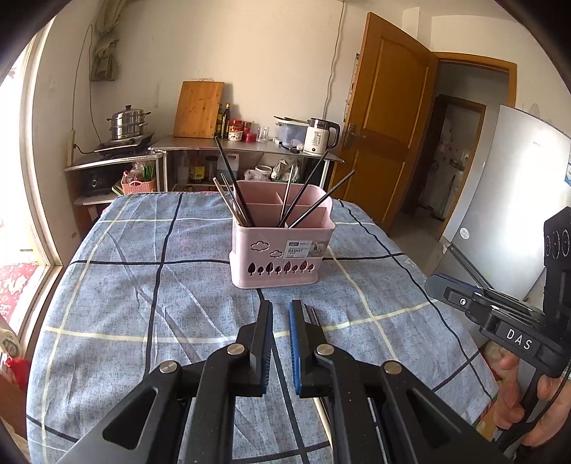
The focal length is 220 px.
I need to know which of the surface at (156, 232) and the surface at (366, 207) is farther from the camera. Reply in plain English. Of the surface at (156, 232) and the surface at (366, 207), the one sitting further away is the surface at (366, 207).
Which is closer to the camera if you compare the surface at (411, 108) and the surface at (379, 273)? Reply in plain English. The nearer to the camera, of the surface at (411, 108) and the surface at (379, 273), is the surface at (379, 273).
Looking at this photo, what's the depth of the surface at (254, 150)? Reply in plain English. In camera coordinates, the surface at (254, 150) has a depth of 3.9 ft.
